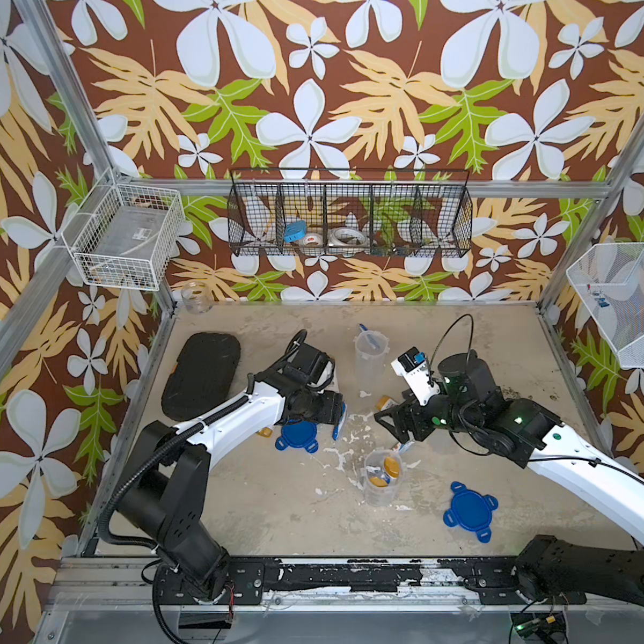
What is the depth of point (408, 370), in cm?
65.7
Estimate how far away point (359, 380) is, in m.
1.051
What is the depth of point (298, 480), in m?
0.890
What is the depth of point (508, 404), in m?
0.588
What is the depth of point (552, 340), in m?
1.201
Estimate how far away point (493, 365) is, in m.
1.084
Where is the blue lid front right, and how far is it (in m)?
(471, 510), 0.840 m
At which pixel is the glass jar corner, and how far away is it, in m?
(198, 297), 1.247 m
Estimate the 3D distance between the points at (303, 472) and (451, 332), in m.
0.487
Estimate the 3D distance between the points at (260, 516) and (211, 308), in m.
0.659
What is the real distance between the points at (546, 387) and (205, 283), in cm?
101.9
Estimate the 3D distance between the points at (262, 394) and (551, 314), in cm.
105.1
